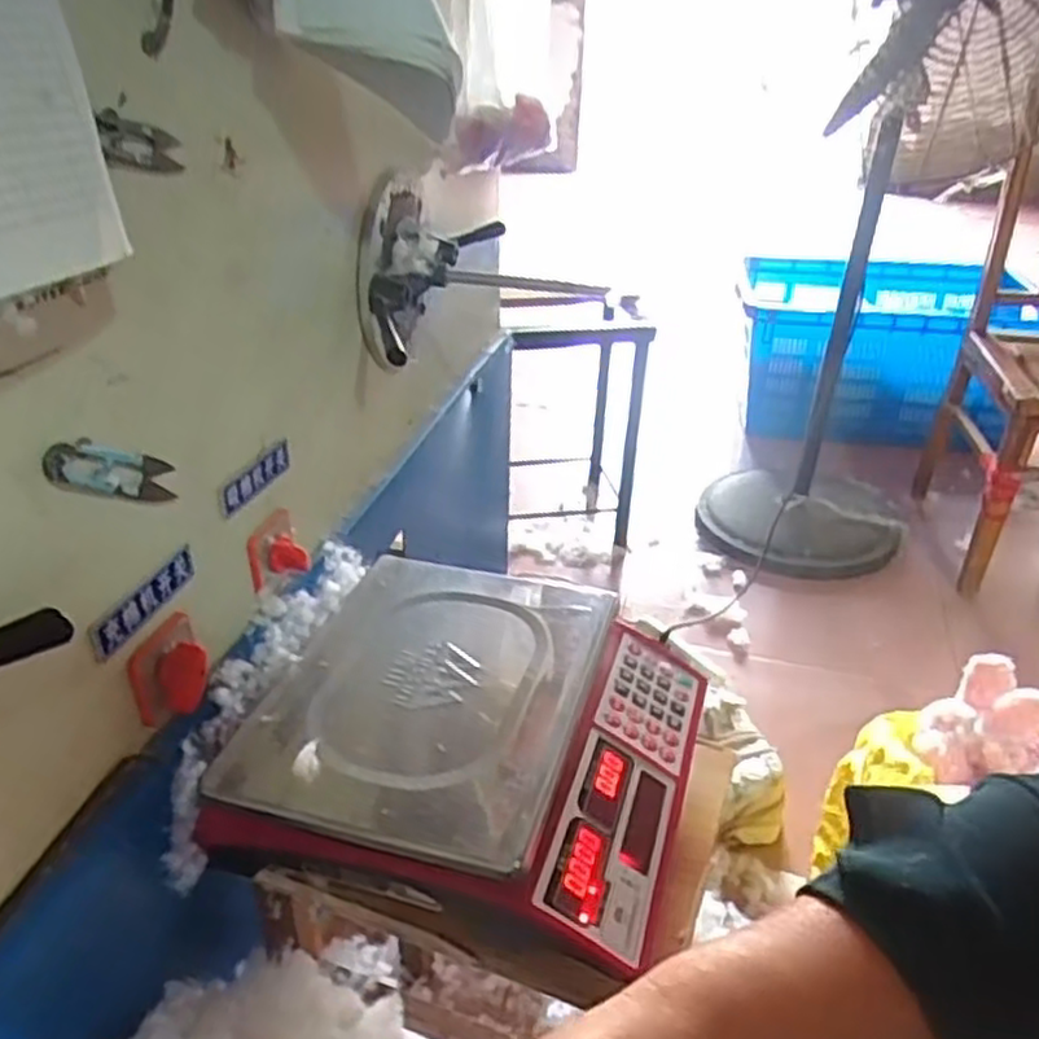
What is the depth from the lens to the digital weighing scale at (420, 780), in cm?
67.8
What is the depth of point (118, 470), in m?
0.523
